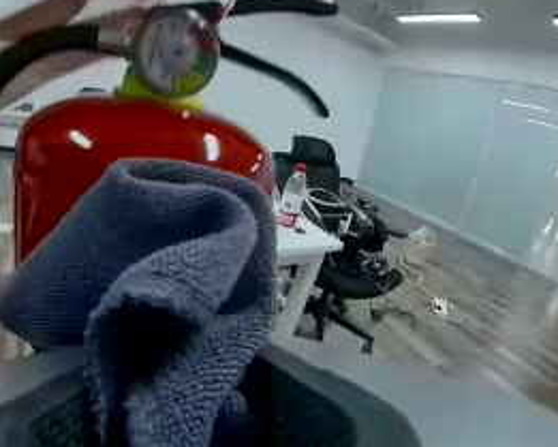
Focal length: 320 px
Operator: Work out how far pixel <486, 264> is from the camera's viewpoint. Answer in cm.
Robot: Approximately 395.0 cm.
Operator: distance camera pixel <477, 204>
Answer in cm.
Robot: Approximately 469.4 cm.
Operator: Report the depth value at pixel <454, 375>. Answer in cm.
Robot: Approximately 185.3 cm.
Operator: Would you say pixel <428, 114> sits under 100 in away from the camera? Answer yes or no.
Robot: No.
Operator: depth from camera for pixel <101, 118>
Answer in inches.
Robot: Approximately 4.4 in.
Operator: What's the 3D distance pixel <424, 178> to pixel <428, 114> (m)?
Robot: Approximately 1.063 m.
